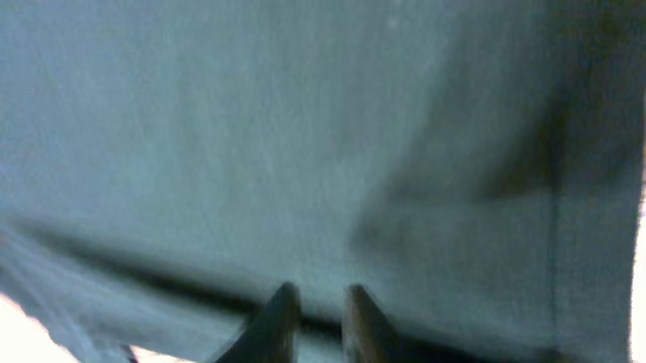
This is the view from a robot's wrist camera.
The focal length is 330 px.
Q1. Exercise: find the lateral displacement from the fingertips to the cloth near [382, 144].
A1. From here, 2.1 cm to the right.

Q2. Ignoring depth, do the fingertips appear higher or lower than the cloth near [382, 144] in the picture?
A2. In the picture, the fingertips appear lower than the cloth near [382, 144].

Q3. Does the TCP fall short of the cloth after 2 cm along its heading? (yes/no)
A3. Yes.

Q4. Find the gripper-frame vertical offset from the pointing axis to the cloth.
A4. Approximately 3.6 cm up.

